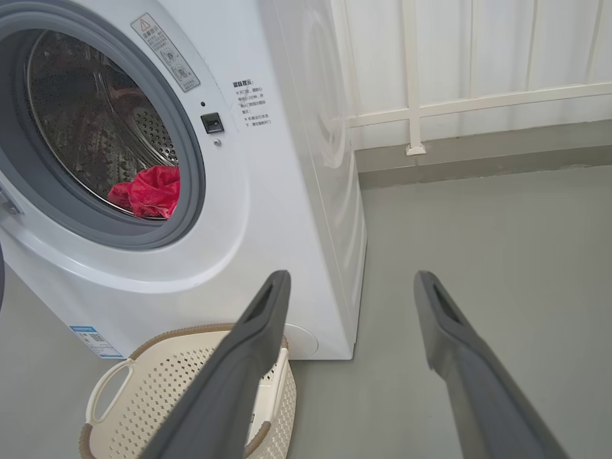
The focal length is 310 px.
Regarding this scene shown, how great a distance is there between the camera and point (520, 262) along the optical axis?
2.300 feet

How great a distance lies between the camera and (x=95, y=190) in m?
0.62

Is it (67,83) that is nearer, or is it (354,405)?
(354,405)

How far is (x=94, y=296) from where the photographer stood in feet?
2.00

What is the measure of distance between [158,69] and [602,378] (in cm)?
77.9

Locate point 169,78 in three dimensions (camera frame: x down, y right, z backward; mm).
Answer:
(-168, -152, -381)

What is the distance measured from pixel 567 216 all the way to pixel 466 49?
70.3 centimetres

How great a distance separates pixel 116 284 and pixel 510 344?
0.73 meters

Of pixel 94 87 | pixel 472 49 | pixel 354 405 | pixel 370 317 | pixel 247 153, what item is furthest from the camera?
pixel 472 49

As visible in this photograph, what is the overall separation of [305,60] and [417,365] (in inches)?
21.11

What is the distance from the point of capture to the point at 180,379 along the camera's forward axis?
2.032 ft

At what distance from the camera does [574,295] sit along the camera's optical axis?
0.58m

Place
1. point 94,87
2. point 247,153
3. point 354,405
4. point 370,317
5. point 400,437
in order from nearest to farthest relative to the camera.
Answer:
point 247,153
point 400,437
point 354,405
point 370,317
point 94,87

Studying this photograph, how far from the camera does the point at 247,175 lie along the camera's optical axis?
402 millimetres

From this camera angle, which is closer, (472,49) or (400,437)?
(400,437)

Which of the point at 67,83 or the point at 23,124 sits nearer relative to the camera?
the point at 23,124

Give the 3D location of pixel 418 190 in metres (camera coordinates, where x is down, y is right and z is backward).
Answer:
(-0.145, 0.416, -1.140)

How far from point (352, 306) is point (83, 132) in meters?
0.70

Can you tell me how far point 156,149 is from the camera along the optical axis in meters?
0.88

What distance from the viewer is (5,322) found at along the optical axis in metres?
1.06

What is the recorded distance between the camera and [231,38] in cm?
32.5

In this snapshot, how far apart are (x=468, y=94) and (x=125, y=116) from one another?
1.15m

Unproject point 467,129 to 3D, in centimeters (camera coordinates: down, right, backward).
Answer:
(-42.6, 68.0, -128.8)
